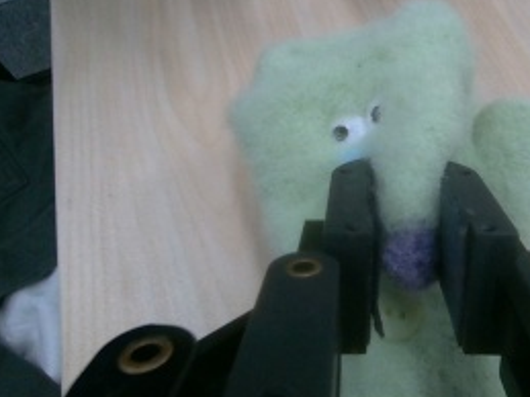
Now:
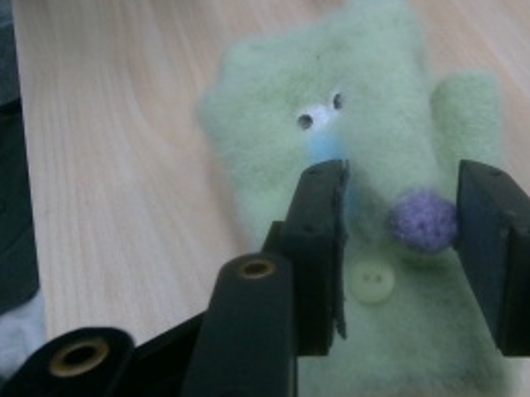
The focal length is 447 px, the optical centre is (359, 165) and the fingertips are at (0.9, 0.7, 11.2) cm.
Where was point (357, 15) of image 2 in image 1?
[405, 26]
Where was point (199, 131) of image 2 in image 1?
[229, 133]
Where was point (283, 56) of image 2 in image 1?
[323, 62]
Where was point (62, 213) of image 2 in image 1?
[84, 203]
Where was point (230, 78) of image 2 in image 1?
[265, 82]
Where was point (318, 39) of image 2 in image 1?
[361, 48]
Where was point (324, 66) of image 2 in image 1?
[364, 76]
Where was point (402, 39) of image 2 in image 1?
[450, 56]
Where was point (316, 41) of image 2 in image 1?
[359, 49]
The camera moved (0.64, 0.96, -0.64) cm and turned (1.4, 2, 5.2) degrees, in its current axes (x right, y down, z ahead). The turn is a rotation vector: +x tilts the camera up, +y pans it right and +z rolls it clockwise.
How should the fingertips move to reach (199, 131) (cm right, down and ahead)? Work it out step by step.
In image 1: (229, 133)
Lens distortion: small
Corrected for the turn = (229, 133) rotated by (-1.4, -2, -5.2) degrees = (210, 156)
Disparity in y = 156 - 131 = 25 px
Pixels from centre = 156 - 165 = -9 px
Depth = (focal length · move down - pixels from centre · move ahead) / disparity = (447 · 0.96 - (-9) · (-0.64)) / 25 = (429.12 - 5.76) / 25 = 423.36 / 25 = 16.9 cm
Right of the camera = (x - centre x) · depth / focal length = (199 - 359) · 16.9 / 447 = -6.0 cm
Down from the camera = (y - centre y) · depth / focal length = (131 - 165) · 16.9 / 447 = -1.3 cm
Offset = (right, down, depth) - fingertips = (-6.0, -1.3, 16.9) - (0.9, 0.7, 11.2) = (-6.9, -2.0, 5.7) cm
Would closing now pinch that exact spot? no
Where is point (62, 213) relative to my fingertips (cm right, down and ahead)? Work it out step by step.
In image 1: (84, 203)
Lens distortion: small
Corrected for the turn = (84, 203) rotated by (-1.4, -2, -5.2) degrees = (66, 241)
Disparity in y = 241 - 213 = 28 px
Pixels from centre = 241 - 165 = 76 px
Depth = (focal length · move down - pixels from centre · move ahead) / disparity = (447 · 0.96 - 76 · (-0.64)) / 28 = (429.12 - (-48.64)) / 28 = 477.76 / 28 = 17.1 cm
Right of the camera ≈ -11.5 cm
Down from the camera ≈ 1.9 cm
Offset = (right, down, depth) - fingertips = (-11.5, 1.9, 17.1) - (0.9, 0.7, 11.2) = (-12.4, 1.2, 5.9) cm
Would closing now pinch that exact spot? no
